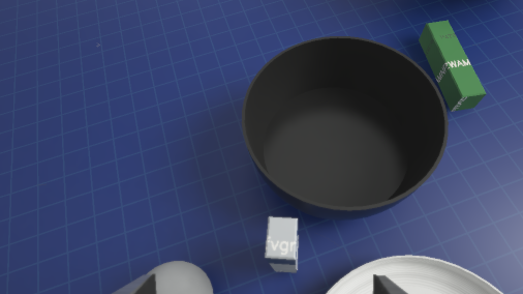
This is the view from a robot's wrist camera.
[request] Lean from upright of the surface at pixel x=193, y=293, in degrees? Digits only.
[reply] 42
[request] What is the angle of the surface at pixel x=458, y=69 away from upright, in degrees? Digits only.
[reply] 90
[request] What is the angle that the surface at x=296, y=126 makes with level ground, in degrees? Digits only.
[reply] 0
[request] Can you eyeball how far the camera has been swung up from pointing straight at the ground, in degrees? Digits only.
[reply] 28
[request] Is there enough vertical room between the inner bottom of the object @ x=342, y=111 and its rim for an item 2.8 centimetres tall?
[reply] Yep
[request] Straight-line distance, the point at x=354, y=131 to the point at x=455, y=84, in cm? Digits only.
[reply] 8.2
